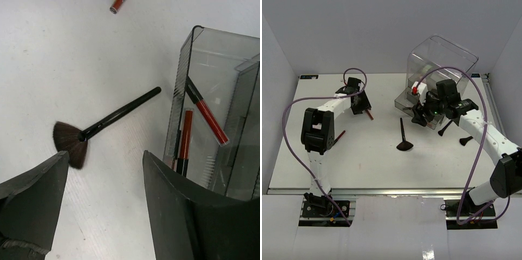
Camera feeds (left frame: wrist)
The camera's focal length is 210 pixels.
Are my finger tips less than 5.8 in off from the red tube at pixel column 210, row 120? No
